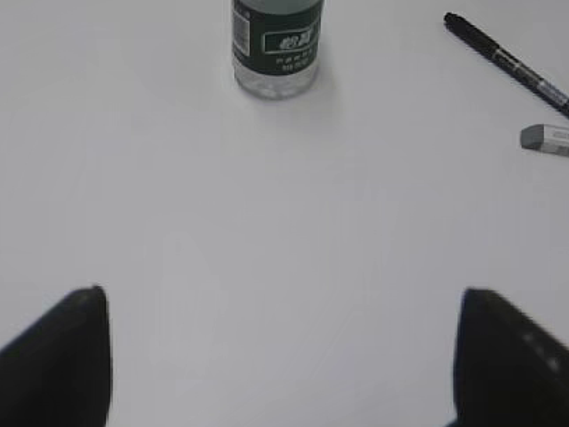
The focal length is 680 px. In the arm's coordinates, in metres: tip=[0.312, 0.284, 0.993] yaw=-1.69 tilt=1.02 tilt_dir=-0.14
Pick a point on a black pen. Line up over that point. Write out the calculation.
Black pen: at (474, 38)
Spot straight below the gripper: below the picture
Gap right in the picture ~ 0.153 m
Gap up in the picture ~ 0.325 m
Picture right, in the arm's axes = (cos(yaw), sin(yaw)) = (cos(-1.69), sin(-1.69)) = (-0.119, -0.993)
Picture up, in the arm's axes = (-sin(yaw), cos(yaw)) = (0.993, -0.119)
Move = gap right * picture right + gap up * picture up = 0.153 * (-0.119, -0.993) + 0.325 * (0.993, -0.119) = (0.305, -0.191) m
Target = tip + move = (0.312, 0.284) + (0.305, -0.191) = (0.617, 0.093) m
Length of the move = sqrt(0.305**2 + (-0.191)**2) = 0.360 m
Lined up to begin with (within 0.02 m)? 0.360 >= 0.02, so no
